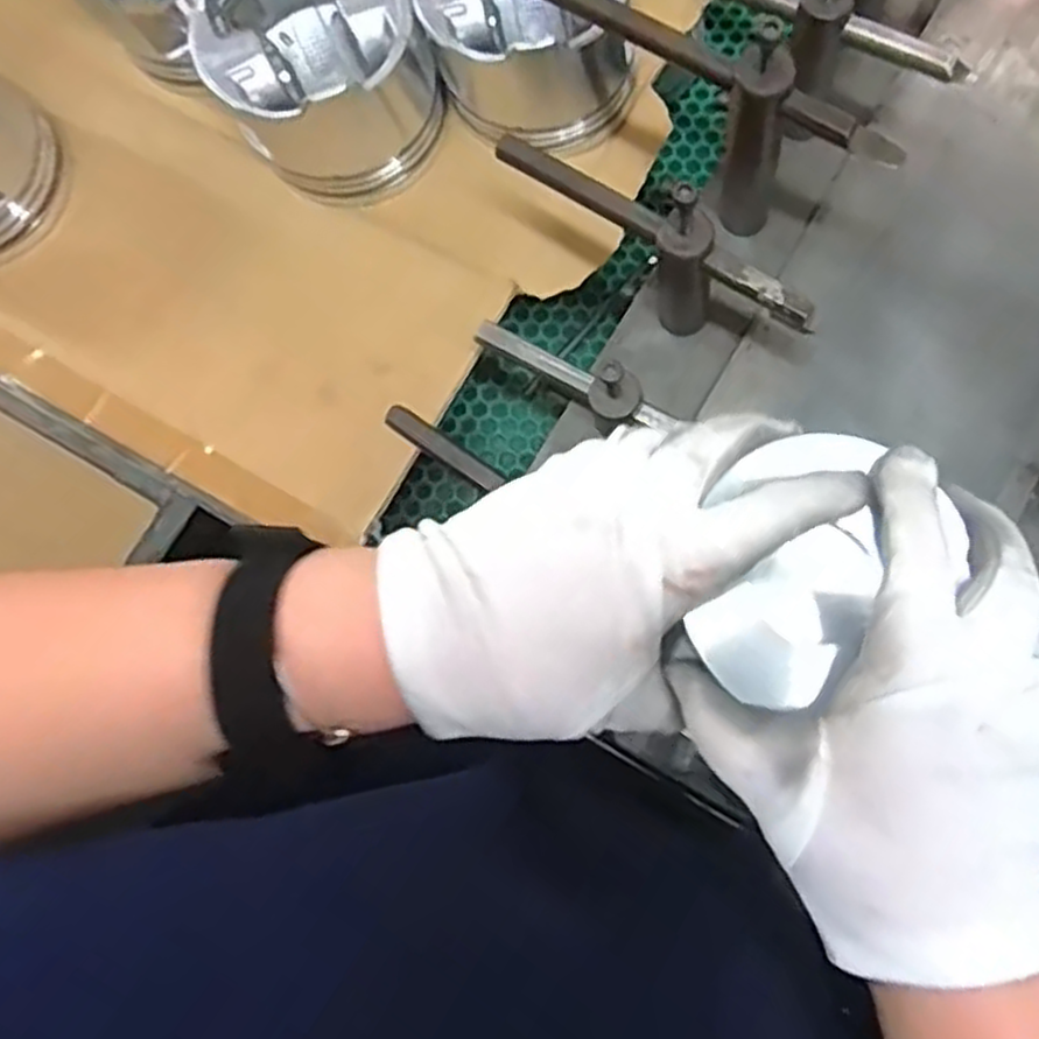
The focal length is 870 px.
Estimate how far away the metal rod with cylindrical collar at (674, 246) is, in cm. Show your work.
Edges: (498, 141), (811, 331)
True span: about 16.0 cm
Span in pixels = sqrt((811 - 498)^2 + (331 - 141)^2) = 366 px
Depth = focal length * true span / span in pixels = 870 * 16.0 / 366 = 38.0 cm
